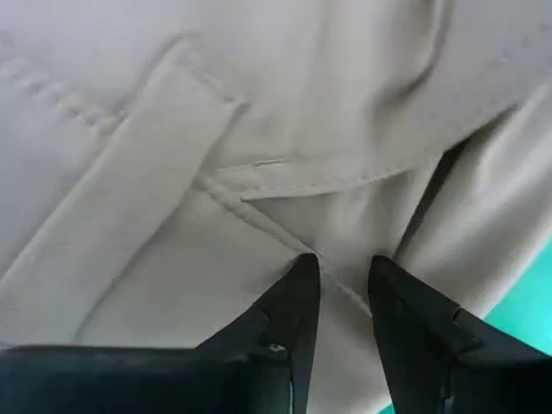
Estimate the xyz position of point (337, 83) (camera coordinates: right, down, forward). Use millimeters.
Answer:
(16, -33, 98)

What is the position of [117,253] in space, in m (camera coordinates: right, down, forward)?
(-0.042, 0.013, 0.102)

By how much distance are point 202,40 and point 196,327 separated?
79 mm

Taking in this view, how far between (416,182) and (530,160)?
36 mm

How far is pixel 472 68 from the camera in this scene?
99 mm

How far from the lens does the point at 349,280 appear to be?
11.1cm

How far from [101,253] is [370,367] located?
3.47 inches

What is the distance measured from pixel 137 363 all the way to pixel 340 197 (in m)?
0.079

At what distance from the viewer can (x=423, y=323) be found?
6.5 centimetres

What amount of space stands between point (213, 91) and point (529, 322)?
0.128 metres

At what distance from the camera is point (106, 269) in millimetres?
103

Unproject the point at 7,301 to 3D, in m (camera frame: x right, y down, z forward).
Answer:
(-0.070, 0.025, 0.100)

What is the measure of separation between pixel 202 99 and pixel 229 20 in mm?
21

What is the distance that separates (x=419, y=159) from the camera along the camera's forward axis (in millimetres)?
102

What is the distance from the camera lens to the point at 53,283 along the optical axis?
0.334 ft

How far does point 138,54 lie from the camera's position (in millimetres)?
95

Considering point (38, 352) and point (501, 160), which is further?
point (501, 160)

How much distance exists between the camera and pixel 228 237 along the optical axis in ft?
0.346

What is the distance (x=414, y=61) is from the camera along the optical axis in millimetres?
97

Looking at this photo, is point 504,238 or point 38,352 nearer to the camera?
point 38,352
